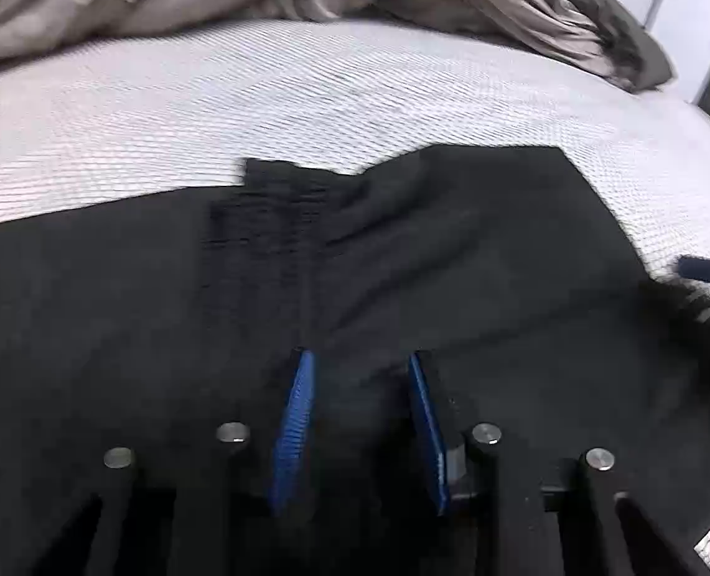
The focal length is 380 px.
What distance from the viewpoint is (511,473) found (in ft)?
0.221

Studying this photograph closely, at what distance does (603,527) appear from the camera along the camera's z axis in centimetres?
4.8

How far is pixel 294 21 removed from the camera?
462 millimetres

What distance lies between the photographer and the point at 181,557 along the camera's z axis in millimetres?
46

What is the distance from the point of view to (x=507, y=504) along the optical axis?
0.058m

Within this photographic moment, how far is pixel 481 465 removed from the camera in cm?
7.5
